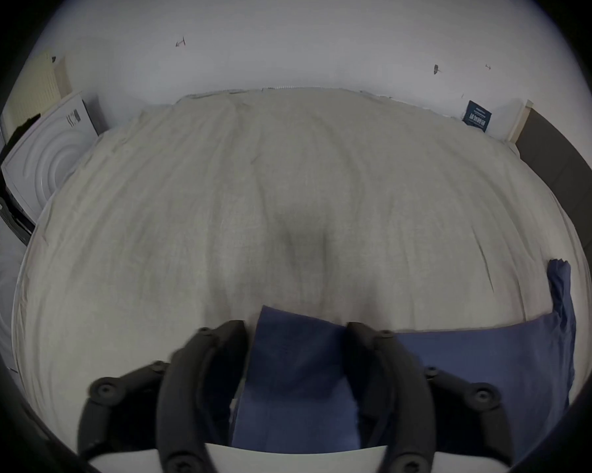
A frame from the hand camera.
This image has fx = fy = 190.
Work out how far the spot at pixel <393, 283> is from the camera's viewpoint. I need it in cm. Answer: 12.0 centimeters.
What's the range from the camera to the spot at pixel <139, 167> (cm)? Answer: 22.4 centimeters.
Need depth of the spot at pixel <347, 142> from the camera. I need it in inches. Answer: 9.1 inches.
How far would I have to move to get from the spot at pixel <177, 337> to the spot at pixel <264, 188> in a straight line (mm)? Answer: 146 millimeters.
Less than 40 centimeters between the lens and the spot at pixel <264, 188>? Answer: Yes.
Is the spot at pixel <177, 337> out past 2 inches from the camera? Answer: Yes.
